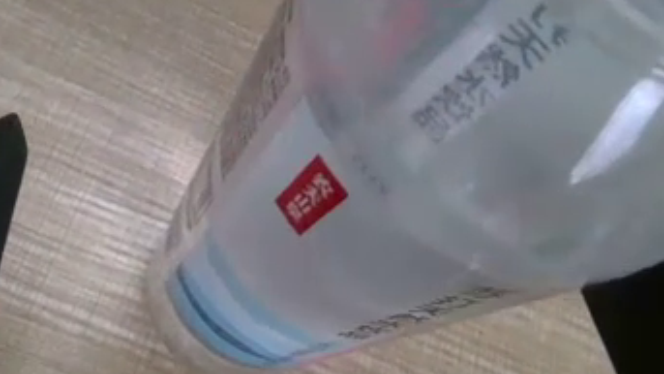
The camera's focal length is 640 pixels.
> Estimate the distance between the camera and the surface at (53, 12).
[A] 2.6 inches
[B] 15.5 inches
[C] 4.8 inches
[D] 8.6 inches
[D]
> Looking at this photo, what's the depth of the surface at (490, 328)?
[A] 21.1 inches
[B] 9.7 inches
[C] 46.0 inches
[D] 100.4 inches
[B]
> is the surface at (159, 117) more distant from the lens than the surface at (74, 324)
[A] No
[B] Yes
[B]
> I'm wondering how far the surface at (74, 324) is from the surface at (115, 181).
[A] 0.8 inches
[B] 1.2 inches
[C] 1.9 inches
[C]
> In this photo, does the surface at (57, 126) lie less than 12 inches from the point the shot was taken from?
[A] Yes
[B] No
[A]
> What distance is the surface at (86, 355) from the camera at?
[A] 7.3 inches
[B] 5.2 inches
[A]
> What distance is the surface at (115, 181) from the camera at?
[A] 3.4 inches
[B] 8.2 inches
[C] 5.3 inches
[B]
